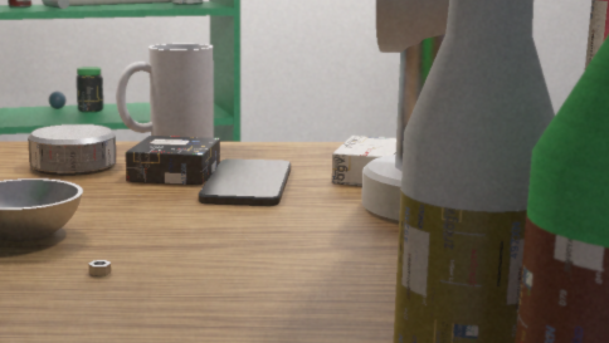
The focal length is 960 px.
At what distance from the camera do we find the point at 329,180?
2.930 ft

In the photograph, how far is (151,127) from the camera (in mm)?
995

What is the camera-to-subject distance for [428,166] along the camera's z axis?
370mm

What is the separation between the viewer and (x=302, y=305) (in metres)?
0.58

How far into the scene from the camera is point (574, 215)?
0.29 meters

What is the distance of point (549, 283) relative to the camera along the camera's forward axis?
303 mm

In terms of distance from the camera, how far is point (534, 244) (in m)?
0.31
